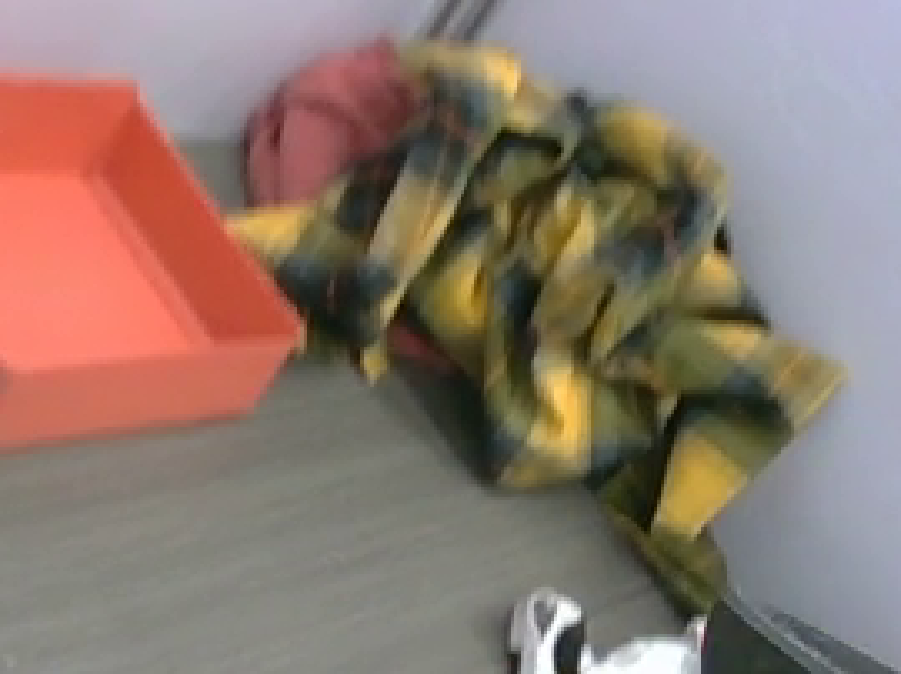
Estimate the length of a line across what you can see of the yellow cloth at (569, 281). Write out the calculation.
Actual span ≈ 18.2 cm
Endpoints: (482, 399), (680, 135)
Span in pixels = sqrt((680 - 482)^2 + (399 - 135)^2) = 330 px
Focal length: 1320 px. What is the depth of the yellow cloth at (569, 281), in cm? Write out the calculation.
Depth = focal length * actual span / span in pixels = 1320 * 18.2 / 330 = 72.8 cm
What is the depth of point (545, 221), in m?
0.72
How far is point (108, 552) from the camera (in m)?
0.59
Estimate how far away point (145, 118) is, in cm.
73.9
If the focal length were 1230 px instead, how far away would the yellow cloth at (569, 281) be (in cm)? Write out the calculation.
Depth = focal length * actual span / span in pixels = 1230 * 18.2 / 330 = 67.8 cm
